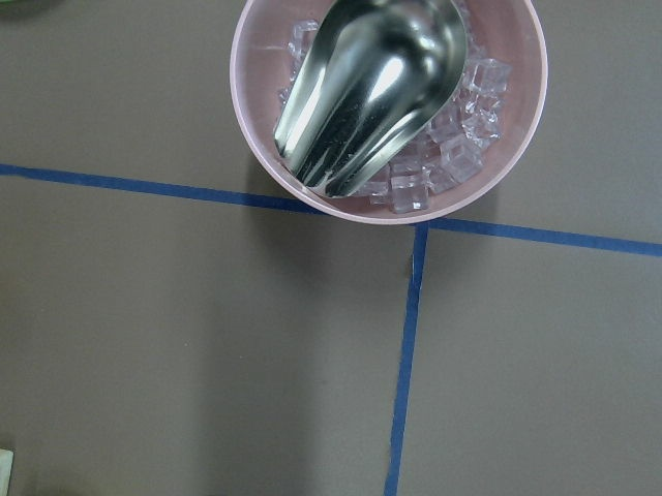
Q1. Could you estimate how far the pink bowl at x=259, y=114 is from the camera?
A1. About 0.330 meters.

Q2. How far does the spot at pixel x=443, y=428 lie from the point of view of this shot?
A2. About 0.380 meters.

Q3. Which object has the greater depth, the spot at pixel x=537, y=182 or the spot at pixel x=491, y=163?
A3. The spot at pixel x=537, y=182.

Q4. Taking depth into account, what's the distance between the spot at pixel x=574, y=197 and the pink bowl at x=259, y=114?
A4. About 0.258 meters.

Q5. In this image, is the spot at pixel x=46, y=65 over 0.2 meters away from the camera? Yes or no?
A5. Yes.

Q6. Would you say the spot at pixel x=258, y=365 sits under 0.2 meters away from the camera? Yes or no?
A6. No.

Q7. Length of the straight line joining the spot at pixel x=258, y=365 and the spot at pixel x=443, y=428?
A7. About 0.156 meters.

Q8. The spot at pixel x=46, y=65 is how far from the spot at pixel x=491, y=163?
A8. About 0.380 meters.

